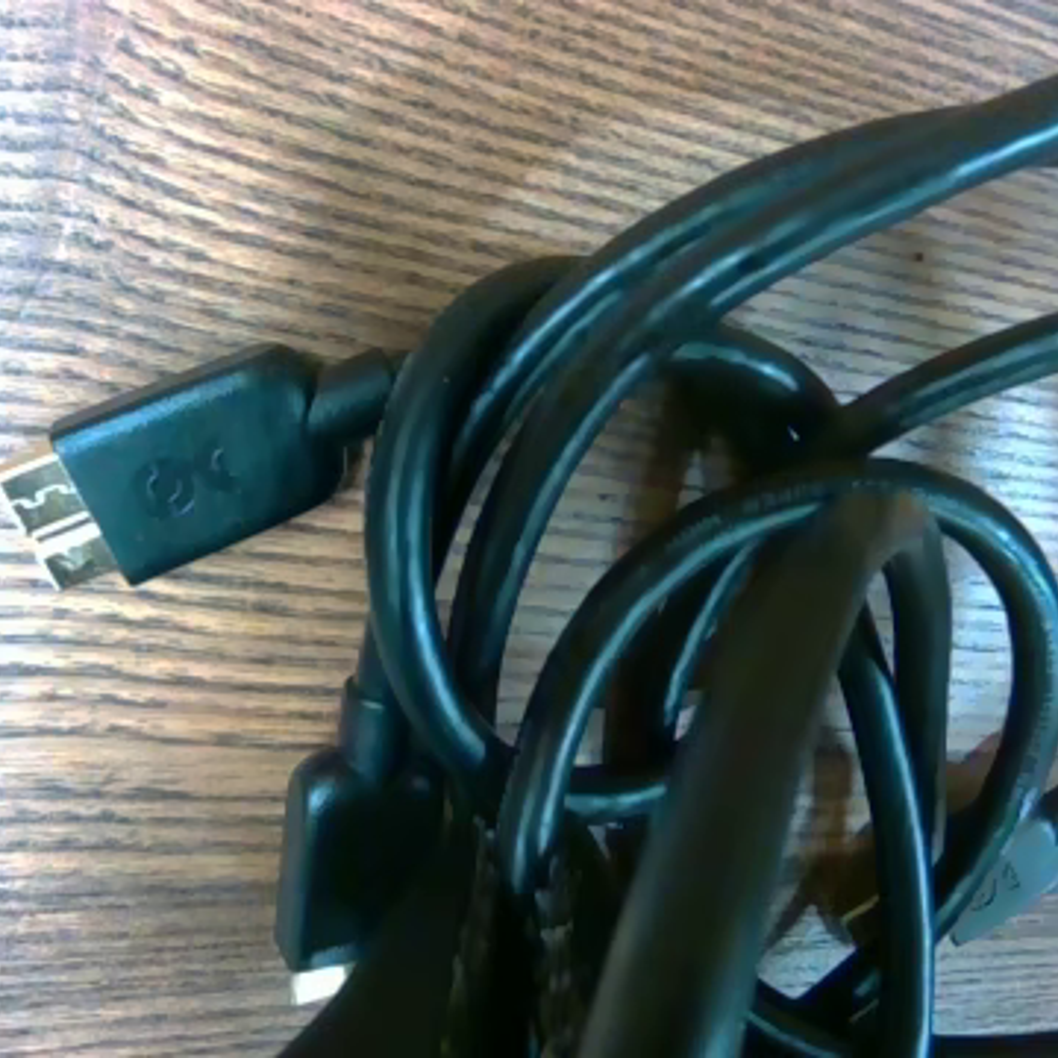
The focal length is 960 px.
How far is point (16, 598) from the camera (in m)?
0.085
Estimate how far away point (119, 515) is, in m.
0.083
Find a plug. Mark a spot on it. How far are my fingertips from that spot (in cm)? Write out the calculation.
Where the fingertips would meet: at (515, 869), depth ≈ 9.5 cm
Plug: at (186, 465), depth ≈ 8.3 cm
Forward = object depth - fingertip depth = 8.3 - 9.5 = -1.2 cm
Right of the fingertips ≈ -2.9 cm
Down from the fingertips ≈ -3.9 cm
Distance = sqrt(forward^2 + right^2 + down^2) = sqrt((-1.2)^2 + (-2.9)^2 + (-3.9)^2) = 5.0 cm
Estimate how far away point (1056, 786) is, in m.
0.132
